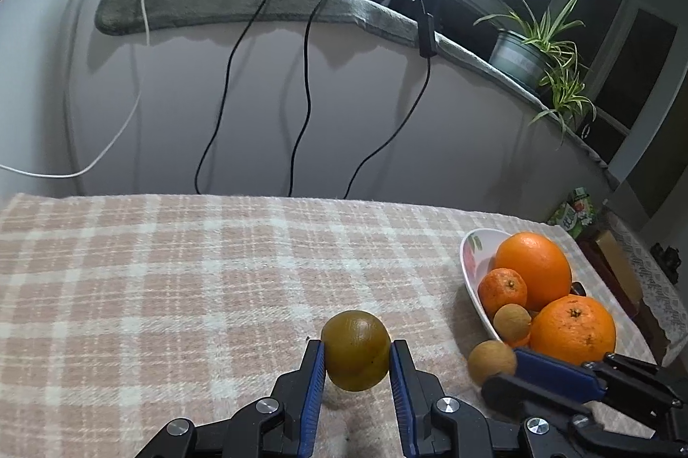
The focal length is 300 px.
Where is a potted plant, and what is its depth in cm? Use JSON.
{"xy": [529, 54], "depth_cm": 41.9}
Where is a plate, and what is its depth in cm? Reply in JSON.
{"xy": [481, 244], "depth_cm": 25.4}
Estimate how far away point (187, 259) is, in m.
0.165
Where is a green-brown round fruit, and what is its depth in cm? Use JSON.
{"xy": [356, 340], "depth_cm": 11.4}
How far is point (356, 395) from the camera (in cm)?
15.0
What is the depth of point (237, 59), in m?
0.270
